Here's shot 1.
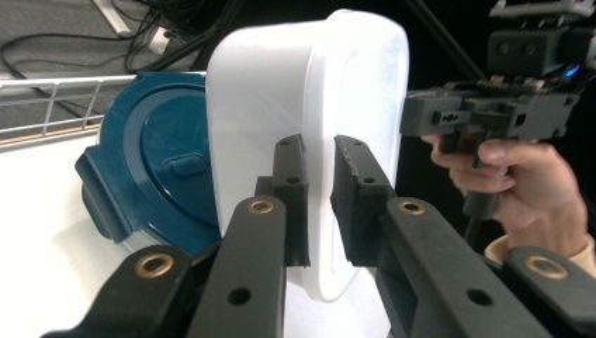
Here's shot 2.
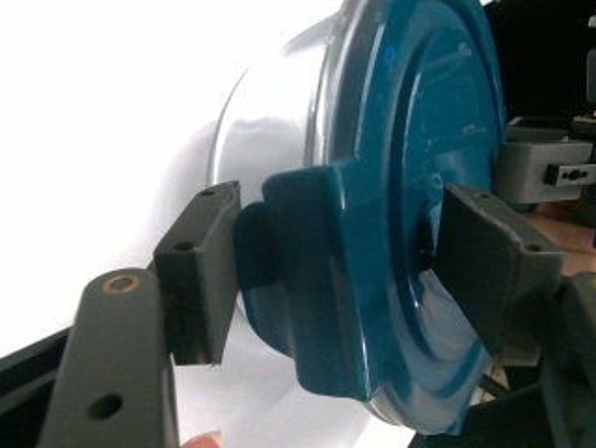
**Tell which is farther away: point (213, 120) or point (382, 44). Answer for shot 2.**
point (213, 120)

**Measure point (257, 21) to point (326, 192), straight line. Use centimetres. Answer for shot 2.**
approximately 15.5 cm

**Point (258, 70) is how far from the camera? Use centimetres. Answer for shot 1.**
approximately 12.7 cm

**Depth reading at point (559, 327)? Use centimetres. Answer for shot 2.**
approximately 6.7 cm

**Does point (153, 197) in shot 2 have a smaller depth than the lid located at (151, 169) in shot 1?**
yes

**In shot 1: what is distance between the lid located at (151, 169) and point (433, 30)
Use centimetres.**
approximately 125.3 cm

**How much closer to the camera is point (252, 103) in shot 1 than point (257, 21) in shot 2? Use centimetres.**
7.3 cm

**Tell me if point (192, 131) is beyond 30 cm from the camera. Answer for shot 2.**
no

